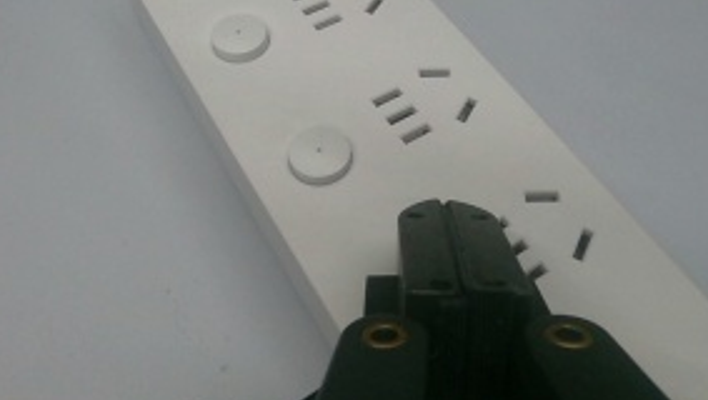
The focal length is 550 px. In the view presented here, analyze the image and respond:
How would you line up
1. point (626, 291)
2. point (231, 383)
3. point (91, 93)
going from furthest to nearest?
point (91, 93) > point (231, 383) > point (626, 291)

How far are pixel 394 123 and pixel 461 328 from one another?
2.85 inches

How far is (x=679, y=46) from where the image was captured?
0.19 meters

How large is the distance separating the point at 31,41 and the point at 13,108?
29 millimetres

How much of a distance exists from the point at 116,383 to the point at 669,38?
20.5 centimetres

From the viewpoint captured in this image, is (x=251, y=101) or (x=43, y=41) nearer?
(x=251, y=101)

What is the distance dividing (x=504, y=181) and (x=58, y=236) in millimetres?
120

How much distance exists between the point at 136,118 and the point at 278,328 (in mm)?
83

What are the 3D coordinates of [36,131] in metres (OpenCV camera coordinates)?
(-0.097, -0.021, 0.171)

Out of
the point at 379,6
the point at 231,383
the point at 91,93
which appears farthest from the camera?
the point at 91,93

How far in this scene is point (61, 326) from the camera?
140 mm

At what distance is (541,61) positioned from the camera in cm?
18.4

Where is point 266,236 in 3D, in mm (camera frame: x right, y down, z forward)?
(-22, 9, 138)

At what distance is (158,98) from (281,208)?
0.08 metres

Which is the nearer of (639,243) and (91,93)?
(639,243)

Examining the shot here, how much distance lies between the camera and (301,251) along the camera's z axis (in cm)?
11.7

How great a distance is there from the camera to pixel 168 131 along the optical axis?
17.0 centimetres

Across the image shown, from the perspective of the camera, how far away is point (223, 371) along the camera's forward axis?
0.13 metres

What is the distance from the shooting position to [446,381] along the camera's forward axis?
0.07 meters

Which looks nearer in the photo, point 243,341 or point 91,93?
point 243,341

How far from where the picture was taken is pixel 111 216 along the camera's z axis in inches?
6.13

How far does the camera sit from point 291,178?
0.12 metres

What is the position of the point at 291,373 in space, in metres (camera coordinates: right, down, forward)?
(-0.015, 0.043, 0.133)
